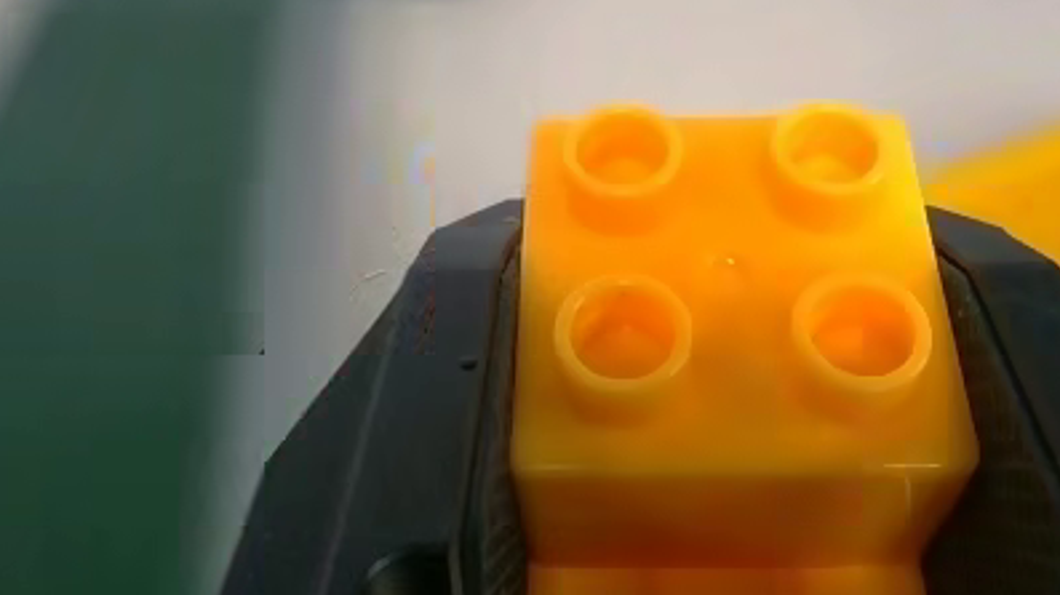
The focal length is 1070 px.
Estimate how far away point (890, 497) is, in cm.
7.2
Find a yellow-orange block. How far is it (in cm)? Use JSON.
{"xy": [740, 382], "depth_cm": 7.4}
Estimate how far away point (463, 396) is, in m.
0.07
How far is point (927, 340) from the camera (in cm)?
7.1
